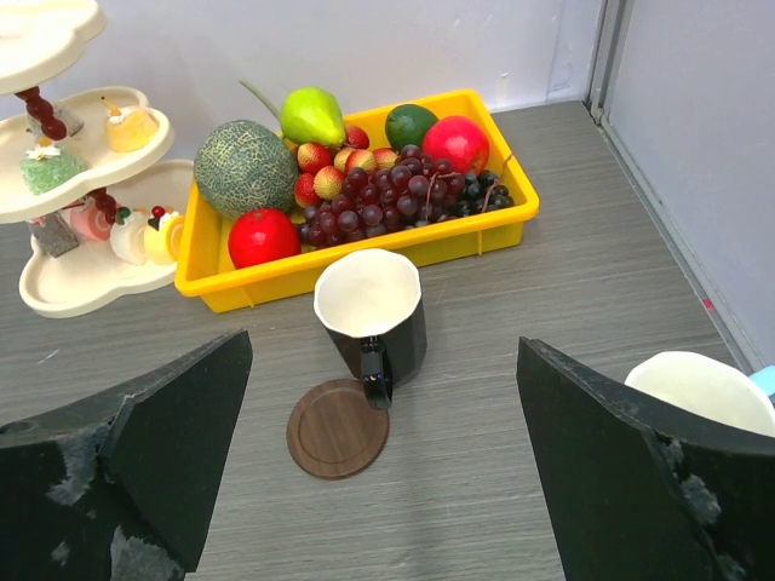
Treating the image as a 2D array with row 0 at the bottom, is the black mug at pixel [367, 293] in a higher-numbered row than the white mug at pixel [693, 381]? Yes.
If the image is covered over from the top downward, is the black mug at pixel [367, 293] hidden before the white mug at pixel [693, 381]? Yes.
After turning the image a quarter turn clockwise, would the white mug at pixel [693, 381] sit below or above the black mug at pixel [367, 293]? Below.
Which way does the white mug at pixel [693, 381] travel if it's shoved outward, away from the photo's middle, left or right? Right.
